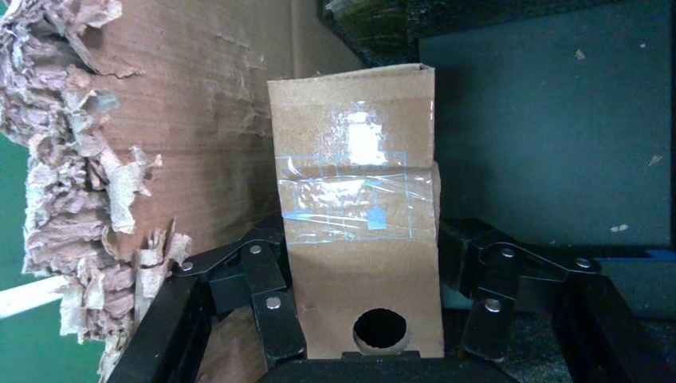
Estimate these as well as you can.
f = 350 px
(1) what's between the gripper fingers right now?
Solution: A brown cardboard box with a round hole.
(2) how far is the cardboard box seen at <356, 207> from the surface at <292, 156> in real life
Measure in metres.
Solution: 0.028 metres
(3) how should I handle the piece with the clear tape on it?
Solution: Grip it lightly so it doesn't crush.
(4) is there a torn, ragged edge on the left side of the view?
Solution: Yes, the left side has a ragged, shredded edge.
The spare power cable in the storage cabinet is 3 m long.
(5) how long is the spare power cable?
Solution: The spare power cable is 3 m long.
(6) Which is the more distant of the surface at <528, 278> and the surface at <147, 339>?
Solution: the surface at <528, 278>
